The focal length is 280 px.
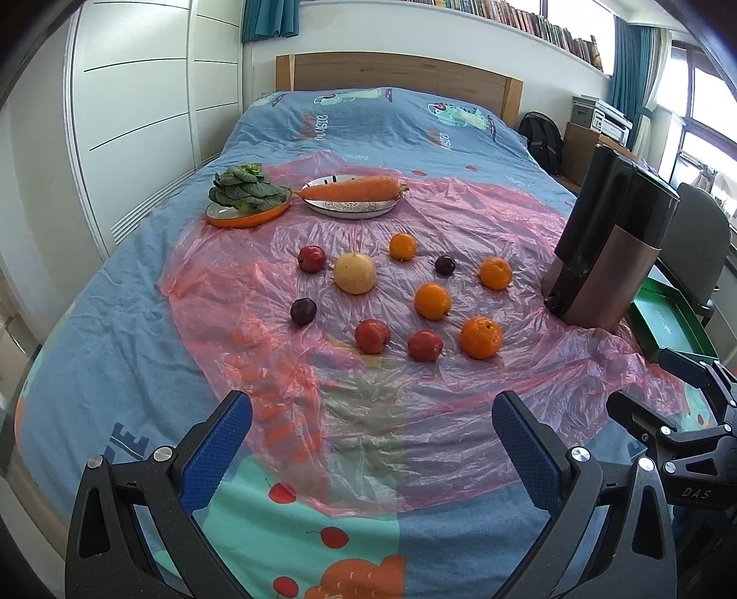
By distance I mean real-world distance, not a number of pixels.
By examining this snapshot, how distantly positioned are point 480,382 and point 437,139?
3.684ft

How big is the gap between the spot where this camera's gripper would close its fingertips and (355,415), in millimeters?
103

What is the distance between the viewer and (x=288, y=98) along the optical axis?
3.464 feet

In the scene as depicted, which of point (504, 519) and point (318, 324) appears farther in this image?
point (318, 324)

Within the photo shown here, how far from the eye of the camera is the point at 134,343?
25.0 centimetres

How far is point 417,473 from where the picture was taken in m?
0.186

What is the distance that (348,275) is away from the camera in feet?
1.038

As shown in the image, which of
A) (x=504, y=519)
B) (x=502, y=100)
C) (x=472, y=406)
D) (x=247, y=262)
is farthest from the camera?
(x=502, y=100)

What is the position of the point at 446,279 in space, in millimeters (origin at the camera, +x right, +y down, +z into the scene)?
(99, -41, 353)

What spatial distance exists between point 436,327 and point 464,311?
0.044m

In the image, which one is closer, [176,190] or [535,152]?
[176,190]

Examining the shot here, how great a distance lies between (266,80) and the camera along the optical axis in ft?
4.218

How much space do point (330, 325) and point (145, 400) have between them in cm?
21.5

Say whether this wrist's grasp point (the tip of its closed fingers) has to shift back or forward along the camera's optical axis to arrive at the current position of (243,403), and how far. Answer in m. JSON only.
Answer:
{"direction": "back", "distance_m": 0.028}

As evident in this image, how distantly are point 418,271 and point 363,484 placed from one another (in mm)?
263

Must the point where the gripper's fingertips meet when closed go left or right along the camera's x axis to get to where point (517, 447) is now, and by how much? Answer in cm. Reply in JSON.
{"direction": "right", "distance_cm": 5.2}

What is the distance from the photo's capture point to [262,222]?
0.446 metres

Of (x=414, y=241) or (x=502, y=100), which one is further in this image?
(x=502, y=100)

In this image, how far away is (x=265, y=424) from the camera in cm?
20.3

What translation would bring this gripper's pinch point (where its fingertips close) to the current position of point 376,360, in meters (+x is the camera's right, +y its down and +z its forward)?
(0.007, 0.011, 0.132)

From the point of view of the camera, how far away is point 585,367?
0.817 feet

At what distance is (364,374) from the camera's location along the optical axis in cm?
25.0

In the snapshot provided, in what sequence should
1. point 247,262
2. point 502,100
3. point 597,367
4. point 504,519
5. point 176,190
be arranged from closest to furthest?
point 504,519 < point 597,367 < point 247,262 < point 176,190 < point 502,100

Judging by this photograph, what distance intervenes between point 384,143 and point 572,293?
908mm

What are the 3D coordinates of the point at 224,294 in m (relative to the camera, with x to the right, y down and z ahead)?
(-0.168, -0.020, 0.298)

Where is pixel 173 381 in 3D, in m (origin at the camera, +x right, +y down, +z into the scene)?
(-0.193, 0.069, 0.223)

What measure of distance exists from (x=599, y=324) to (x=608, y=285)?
0.195ft
